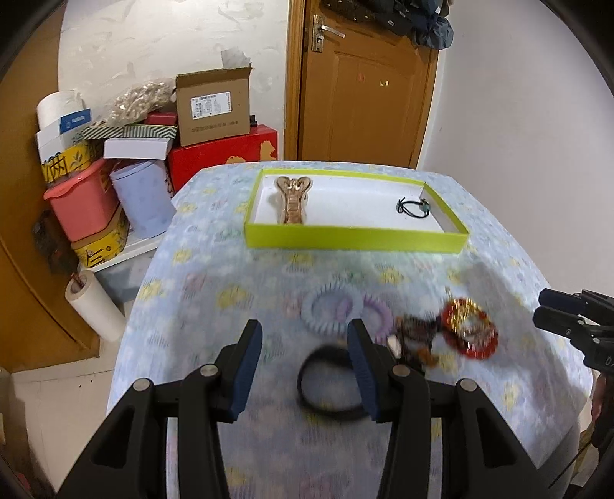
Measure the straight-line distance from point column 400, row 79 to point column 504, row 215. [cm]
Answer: 91.9 centimeters
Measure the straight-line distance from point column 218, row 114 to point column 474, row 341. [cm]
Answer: 83.9 centimeters
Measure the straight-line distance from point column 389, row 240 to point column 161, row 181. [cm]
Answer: 68.9 centimeters
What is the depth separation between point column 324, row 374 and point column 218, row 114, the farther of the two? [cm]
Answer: 46.2 centimeters
